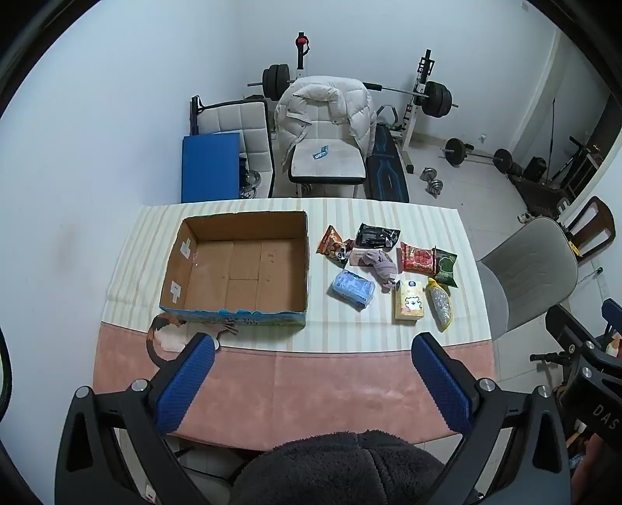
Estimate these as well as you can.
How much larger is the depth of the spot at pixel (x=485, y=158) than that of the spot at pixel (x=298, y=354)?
155.2 centimeters.

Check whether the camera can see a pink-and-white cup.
No.

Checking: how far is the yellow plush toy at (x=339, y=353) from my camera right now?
I don't see a yellow plush toy.

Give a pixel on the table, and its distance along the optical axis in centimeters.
(x=329, y=372), 47.5 centimeters

